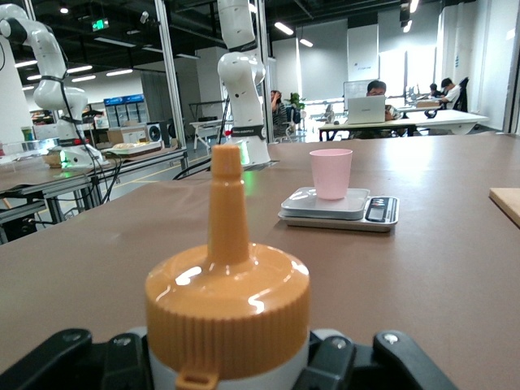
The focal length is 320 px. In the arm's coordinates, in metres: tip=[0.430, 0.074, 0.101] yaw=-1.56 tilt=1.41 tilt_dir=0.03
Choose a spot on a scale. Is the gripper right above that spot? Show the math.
Scale: at (360, 211)
Spot straight below the gripper: below the image
Error right in the image ≈ 0.167 m
Error up in the image ≈ 0.347 m
Image right, in the arm's axes = (cos(yaw), sin(yaw)) = (cos(-1.56), sin(-1.56)) = (0.011, -1.000)
Image up, in the arm's axes = (-sin(yaw), cos(yaw)) = (1.000, 0.011)
Move = error right × image right + error up × image up = 0.167 × (0.011, -1.000) + 0.347 × (1.000, 0.011) = (0.349, -0.163) m
Goal = tip + move = (0.430, 0.074) + (0.349, -0.163) = (0.779, -0.089) m
Length of the move = √(0.349² + (-0.163)²) = 0.385 m
Lined up (within 0.02 m)? 0.385 ≥ 0.02, so no
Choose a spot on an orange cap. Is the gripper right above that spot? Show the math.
Orange cap: at (228, 300)
Spot straight below the gripper: below the image
Error right in the image ≈ 0.007 m
Error up in the image ≈ -0.069 m (measured in the arm's xy plane; from this camera angle, the point appears above the landing spot)
Image right, in the arm's axes = (cos(yaw), sin(yaw)) = (cos(-1.56), sin(-1.56)) = (0.011, -1.000)
Image up, in the arm's axes = (-sin(yaw), cos(yaw)) = (1.000, 0.011)
Move = error right × image right + error up × image up = 0.007 × (0.011, -1.000) + (-0.069) × (1.000, 0.011) = (-0.069, -0.008) m
Goal = tip + move = (0.430, 0.074) + (-0.069, -0.008) = (0.361, 0.066) m
Length of the move = √((-0.069)² + (-0.008)²) = 0.069 m
Lined up (within 0.02 m)? 0.069 ≥ 0.02, so no
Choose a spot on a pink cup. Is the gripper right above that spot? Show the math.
Pink cup: at (329, 162)
Spot straight below the gripper: below the image
Error right in the image ≈ 0.130 m
Error up in the image ≈ 0.396 m
Image right, in the arm's axes = (cos(yaw), sin(yaw)) = (cos(-1.56), sin(-1.56)) = (0.011, -1.000)
Image up, in the arm's axes = (-sin(yaw), cos(yaw)) = (1.000, 0.011)
Move = error right × image right + error up × image up = 0.130 × (0.011, -1.000) + 0.396 × (1.000, 0.011) = (0.397, -0.126) m
Goal = tip + move = (0.430, 0.074) + (0.397, -0.126) = (0.827, -0.052) m
Length of the move = √(0.397² + (-0.126)²) = 0.417 m
Lined up (within 0.02 m)? 0.417 ≥ 0.02, so no
